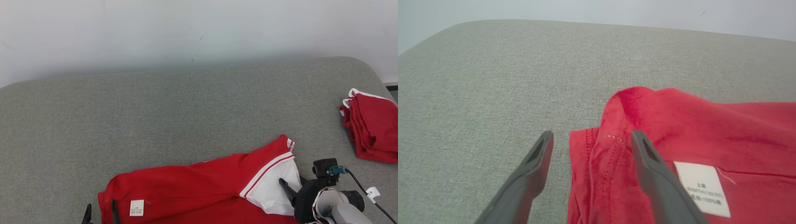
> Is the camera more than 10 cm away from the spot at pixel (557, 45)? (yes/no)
yes
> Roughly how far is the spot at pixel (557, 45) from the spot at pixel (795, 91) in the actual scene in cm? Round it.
Best guess: 30 cm.
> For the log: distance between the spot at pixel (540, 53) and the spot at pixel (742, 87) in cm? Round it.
Around 25 cm, point to point.
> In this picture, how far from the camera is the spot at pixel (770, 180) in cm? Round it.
13 cm.
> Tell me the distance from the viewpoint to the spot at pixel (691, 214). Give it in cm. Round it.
6 cm from the camera.
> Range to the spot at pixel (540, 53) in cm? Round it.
I'd say 27 cm.
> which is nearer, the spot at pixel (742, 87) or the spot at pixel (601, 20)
That's the spot at pixel (742, 87).
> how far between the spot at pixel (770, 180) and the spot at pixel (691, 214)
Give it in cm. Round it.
~11 cm
